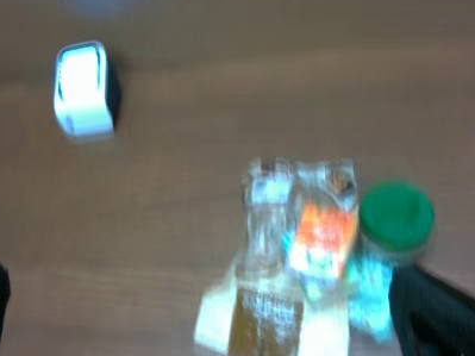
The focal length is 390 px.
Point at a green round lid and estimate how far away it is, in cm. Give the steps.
Pixel: (395, 206)
Edges: (360, 216), (433, 216)
Size in pixels = 433 − 360 = 73 px
Physical size ≈ 6.4 cm
Depth = focal length × physical size / size in pixels = 390 × 6.4 / 73 = 34.2 cm
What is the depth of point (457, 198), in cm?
44.0
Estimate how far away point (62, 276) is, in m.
0.50
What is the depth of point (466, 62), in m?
0.55
